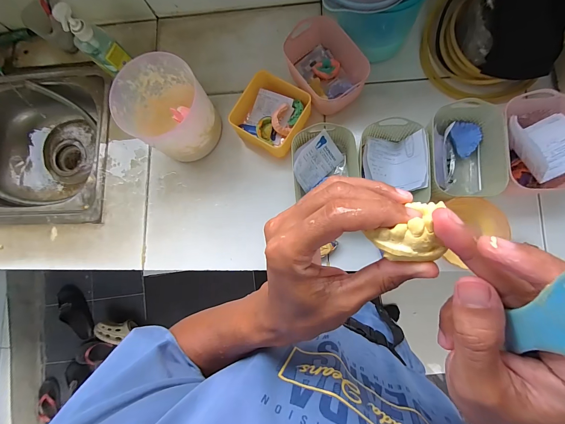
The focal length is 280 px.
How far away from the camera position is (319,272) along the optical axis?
172mm

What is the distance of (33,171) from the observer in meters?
0.827

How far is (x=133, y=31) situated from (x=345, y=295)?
0.849m

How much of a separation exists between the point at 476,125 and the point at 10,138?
45.80 inches

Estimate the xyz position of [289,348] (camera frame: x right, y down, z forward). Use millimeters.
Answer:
(7, 137, 281)

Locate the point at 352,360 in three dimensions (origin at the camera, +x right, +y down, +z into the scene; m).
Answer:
(0.076, 0.162, 0.306)

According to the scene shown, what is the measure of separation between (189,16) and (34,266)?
0.707 metres

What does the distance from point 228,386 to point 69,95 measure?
86.1cm

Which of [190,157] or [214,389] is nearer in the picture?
[214,389]

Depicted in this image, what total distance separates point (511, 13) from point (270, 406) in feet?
2.235

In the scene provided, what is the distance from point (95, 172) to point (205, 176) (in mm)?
276

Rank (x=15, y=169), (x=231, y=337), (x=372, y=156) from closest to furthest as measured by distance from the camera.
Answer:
(x=231, y=337) < (x=372, y=156) < (x=15, y=169)

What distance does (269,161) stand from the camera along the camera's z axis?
0.616 metres

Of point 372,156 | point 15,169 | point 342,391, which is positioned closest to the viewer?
point 342,391

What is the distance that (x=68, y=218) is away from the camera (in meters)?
0.663

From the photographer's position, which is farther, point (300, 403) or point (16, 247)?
point (16, 247)

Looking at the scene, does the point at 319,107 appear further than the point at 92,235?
No

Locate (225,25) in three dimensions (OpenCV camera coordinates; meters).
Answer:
(-0.139, -0.453, 0.683)

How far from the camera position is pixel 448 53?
0.570 m

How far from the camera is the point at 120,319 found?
1413mm

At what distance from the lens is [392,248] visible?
0.481ft

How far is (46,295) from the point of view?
154.0 centimetres

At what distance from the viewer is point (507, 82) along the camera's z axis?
560 millimetres
